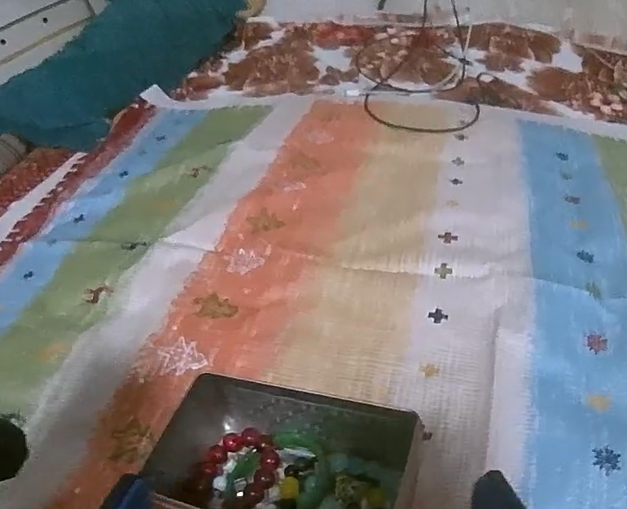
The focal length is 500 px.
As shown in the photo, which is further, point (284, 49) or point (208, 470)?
point (284, 49)

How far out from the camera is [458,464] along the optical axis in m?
0.292

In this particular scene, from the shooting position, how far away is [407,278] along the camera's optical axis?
44.3 centimetres

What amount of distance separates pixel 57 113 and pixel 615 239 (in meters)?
0.899

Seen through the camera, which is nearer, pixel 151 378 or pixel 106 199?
pixel 151 378

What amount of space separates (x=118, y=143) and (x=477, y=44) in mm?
695

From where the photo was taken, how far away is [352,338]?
395 millimetres

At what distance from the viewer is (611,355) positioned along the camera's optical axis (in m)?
0.349

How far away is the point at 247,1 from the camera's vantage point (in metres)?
1.098

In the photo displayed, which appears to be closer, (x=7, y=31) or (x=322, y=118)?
(x=322, y=118)

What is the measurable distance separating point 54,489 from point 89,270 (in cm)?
26.9

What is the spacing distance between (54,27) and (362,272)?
111.5 centimetres

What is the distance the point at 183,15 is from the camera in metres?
0.993

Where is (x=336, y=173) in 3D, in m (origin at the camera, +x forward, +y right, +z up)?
(0.603, 0.028, 0.098)

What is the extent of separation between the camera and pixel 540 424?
306mm

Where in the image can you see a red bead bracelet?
(243, 458)

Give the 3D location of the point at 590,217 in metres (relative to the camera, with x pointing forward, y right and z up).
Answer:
(0.499, 0.306, 0.054)

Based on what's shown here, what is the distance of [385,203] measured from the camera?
21.46 inches
